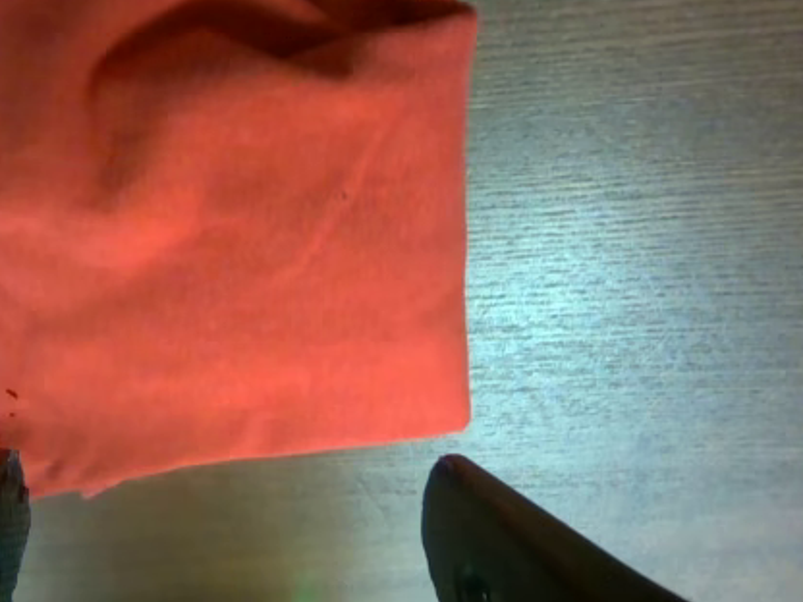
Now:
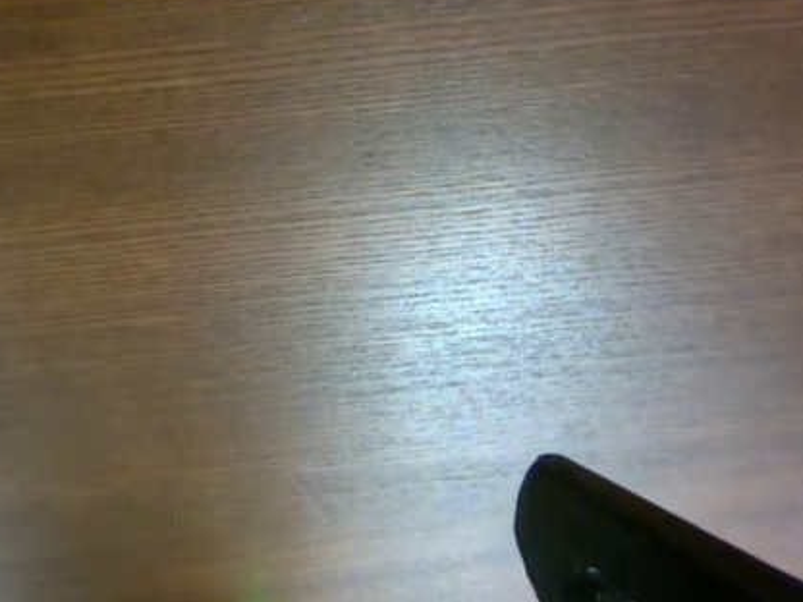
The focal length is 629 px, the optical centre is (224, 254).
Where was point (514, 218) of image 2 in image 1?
[599, 221]
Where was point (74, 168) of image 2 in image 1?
hidden
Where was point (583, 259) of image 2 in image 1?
[672, 266]
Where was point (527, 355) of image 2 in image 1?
[605, 364]
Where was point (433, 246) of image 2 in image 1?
[512, 246]
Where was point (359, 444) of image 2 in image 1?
[423, 446]
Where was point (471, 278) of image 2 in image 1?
[550, 282]
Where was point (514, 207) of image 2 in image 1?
[600, 209]
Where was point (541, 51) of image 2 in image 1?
[640, 46]
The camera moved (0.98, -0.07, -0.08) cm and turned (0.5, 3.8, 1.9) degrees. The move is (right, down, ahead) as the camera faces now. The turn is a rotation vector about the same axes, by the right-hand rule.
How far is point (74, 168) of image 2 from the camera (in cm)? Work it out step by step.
In image 1: hidden, so can't triangulate
Depth by eye ≈ 18.7 cm
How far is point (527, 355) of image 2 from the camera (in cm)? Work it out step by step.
In image 1: (605, 364)
Lens distortion: small
Corrected for the turn = (605, 364) rotated by (-0.5, -3.8, -1.9) degrees = (554, 354)
Parallax in x = 554 − 527 = 27 px
Pixels from centre = 554 − 224 = 330 px
Depth = (focal length × move right − pixels from centre × move ahead) ÷ parallax = (629 × 0.98 − 330 × (-0.08)) ÷ 27 = (616.42 − (-26.4)) ÷ 27 = 642.82 ÷ 27 = 23.8 cm
